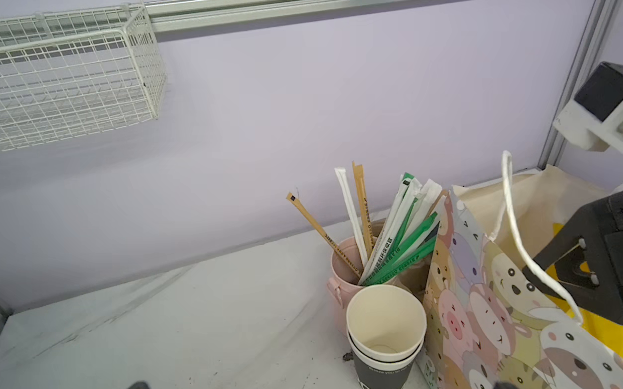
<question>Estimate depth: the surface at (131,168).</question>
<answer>Estimated at 558 mm.</answer>
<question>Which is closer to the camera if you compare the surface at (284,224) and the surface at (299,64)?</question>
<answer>The surface at (299,64) is in front.</answer>
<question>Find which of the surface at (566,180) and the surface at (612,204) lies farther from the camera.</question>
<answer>I'd go with the surface at (566,180).</answer>
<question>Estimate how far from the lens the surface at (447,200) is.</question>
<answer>274 mm, roughly.</answer>
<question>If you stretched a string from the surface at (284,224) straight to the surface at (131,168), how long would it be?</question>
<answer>290 mm</answer>
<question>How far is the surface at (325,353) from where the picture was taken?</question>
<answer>Roughly 473 mm.</answer>
